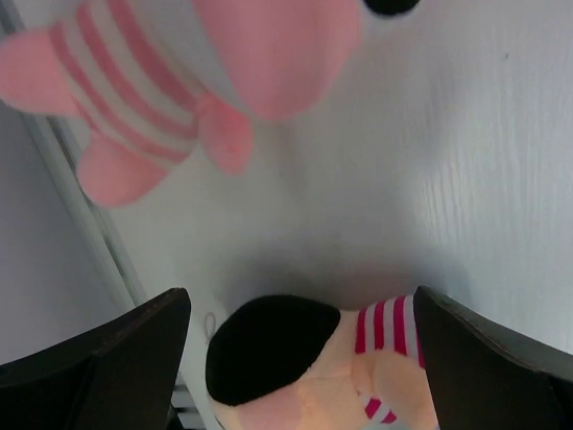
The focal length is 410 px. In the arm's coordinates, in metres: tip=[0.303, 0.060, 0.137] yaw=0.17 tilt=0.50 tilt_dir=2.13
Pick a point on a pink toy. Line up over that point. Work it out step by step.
Pink toy: at (165, 73)
Spot straight below the gripper: (342, 201)
Offset right in the picture ≈ -0.072 m
Offset up in the picture ≈ 0.076 m
Picture right, in the arm's axes = (cos(yaw), sin(yaw)) = (cos(0.17), sin(0.17)) = (0.986, 0.169)
Picture up, in the arm's axes = (-sin(yaw), cos(yaw)) = (-0.169, 0.986)
Move = offset right × picture right + offset up × picture up = -0.072 × (0.986, 0.169) + 0.076 × (-0.169, 0.986) = (-0.084, 0.063) m
Target = tip + move = (0.303, 0.060) + (-0.084, 0.063) = (0.219, 0.123) m
Length of the move = √((-0.084)² + 0.063²) = 0.105 m
Lined up already (within 0.02 m)? 0.105 ≥ 0.02, so no
